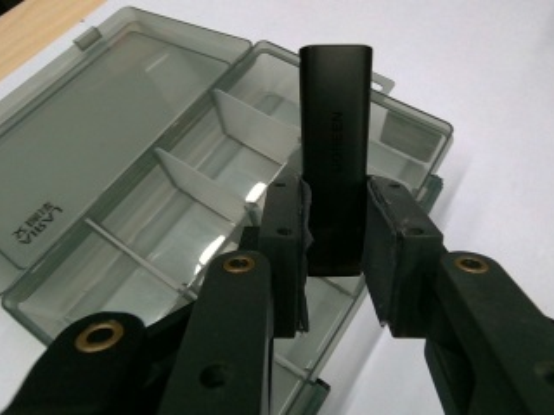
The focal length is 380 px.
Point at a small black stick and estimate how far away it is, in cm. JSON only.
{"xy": [336, 137], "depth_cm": 9.9}
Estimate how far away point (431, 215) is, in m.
0.220
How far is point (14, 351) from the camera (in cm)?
18.8
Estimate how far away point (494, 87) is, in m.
0.268
